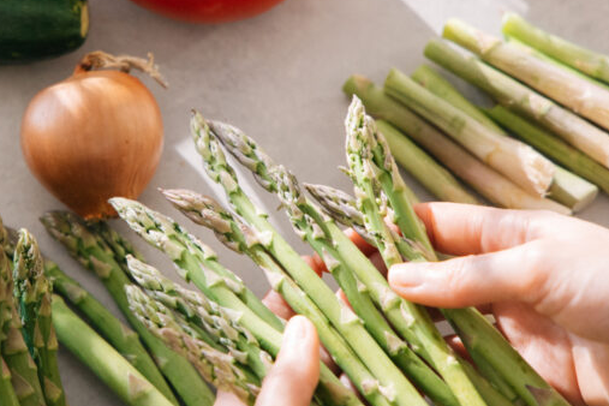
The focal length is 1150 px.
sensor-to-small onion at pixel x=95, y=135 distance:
47.9 cm
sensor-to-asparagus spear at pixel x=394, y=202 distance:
44.6 cm
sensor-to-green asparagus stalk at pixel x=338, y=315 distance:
43.6 cm
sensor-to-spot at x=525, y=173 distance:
50.5 cm
